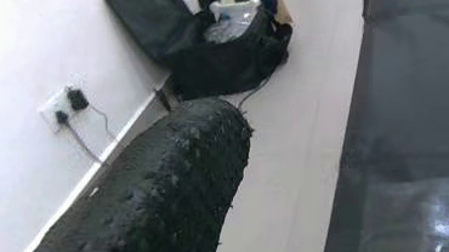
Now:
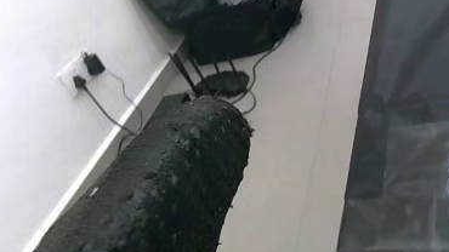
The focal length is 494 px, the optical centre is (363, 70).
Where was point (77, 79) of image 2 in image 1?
[59, 114]
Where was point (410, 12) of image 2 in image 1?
[391, 70]
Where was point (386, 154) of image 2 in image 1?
[364, 213]
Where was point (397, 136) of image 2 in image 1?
[375, 194]
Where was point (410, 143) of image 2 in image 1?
[387, 203]
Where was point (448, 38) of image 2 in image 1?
[426, 97]
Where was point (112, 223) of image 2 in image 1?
on the gripper
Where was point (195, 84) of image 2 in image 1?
hidden
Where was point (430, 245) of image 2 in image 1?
out of view
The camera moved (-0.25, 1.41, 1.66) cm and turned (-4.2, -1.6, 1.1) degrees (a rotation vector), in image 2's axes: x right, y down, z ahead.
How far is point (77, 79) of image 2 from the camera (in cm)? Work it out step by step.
Same point in image 1: (59, 114)
Lens distortion: small
Corrected for the turn = (59, 114) rotated by (4.2, 1.6, -1.1) degrees = (79, 83)
Shift in y = 83 − 79 = 4 px, too small to triangulate
Depth by eye ≈ 142.3 cm
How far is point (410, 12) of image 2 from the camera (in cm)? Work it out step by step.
Same point in image 1: (391, 70)
Lens distortion: small
Corrected for the turn = (391, 70) rotated by (4.2, 1.6, -1.1) degrees = (405, 33)
Shift in y = 33 − 12 = 21 px
Pixels from centre = 33 − 70 = -37 px
Depth = (focal length × move down − pixels from centre × move ahead) / shift = (494 × 1.41 − (-37) × 1.66) / 21 = (696.54 − (-61.42)) / 21 = 757.96 / 21 = 36.1 cm
